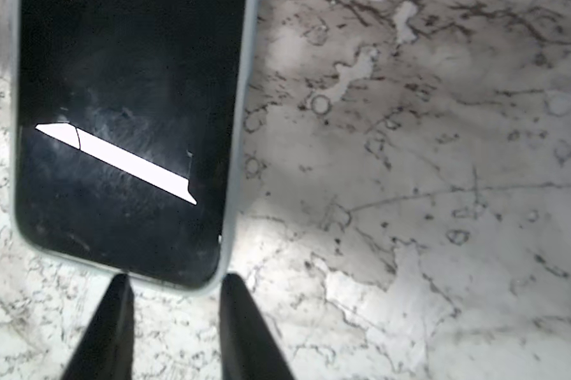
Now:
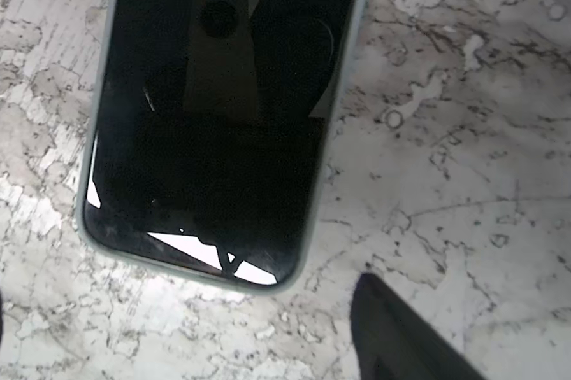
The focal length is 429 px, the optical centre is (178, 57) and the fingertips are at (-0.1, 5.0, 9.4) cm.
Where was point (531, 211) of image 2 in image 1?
[496, 202]
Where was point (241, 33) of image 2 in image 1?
[147, 27]
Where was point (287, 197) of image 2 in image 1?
[204, 194]
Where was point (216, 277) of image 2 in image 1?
[144, 277]
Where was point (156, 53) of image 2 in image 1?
[63, 55]
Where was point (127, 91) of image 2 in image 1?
[41, 95]
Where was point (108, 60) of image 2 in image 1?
[20, 65]
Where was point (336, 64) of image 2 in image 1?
[236, 53]
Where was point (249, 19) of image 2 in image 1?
[154, 11]
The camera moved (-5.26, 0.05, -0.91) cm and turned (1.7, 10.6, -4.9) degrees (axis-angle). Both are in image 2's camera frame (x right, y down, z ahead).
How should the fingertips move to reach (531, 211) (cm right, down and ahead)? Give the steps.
Match in image 1: (496, 202)
Lens distortion: small
With the camera's turn undone = (496, 202) rotated by (-1.7, -10.6, 4.9) degrees = (377, 221)
Shift in x = 377 − 531 = -154 px
Pixels from centre = 377 − 178 = 199 px
Depth = (focal length × move right − pixels from centre × move ahead) / shift = (429 × (-5.26) − 199 × (-0.91)) / (-154) = (-2256.54 − (-181.09)) / (-154) = -2075.45 / (-154) = 13.5 cm
Right of the camera ≈ 11.2 cm
Down from the camera ≈ 4.6 cm
Offset = (right, down, depth) − fingertips = (11.2, 4.6, 13.5) − (-0.1, 5.0, 9.4) = (11.3, -0.4, 4.1) cm
Is that point where the fingertips would close? no
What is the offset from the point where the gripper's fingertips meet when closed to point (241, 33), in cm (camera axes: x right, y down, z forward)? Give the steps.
Match in image 1: (147, 27)
Lens distortion: small
With the camera's turn undone = (147, 27) rotated by (-1.7, -10.6, 4.9) degrees = (68, 33)
Shift in x = 68 − 241 = -173 px
Pixels from centre = 68 − 178 = -110 px
Depth = (focal length × move right − pixels from centre × move ahead) / shift = (429 × (-5.26) − (-110) × (-0.91)) / (-173) = (-2256.54 − 100.1) / (-173) = -2356.64 / (-173) = 13.6 cm
Right of the camera = (x − centre x) × depth / focal length = (241 − 178) × 13.6 / 429 = 2.0 cm
Down from the camera = (y − centre y) × depth / focal length = (33 − 57) × 13.6 / 429 = -0.8 cm
Offset = (right, down, depth) − fingertips = (2.0, -0.8, 13.6) − (-0.1, 5.0, 9.4) = (2.1, -5.8, 4.2) cm
Is that point where the fingertips would close? no
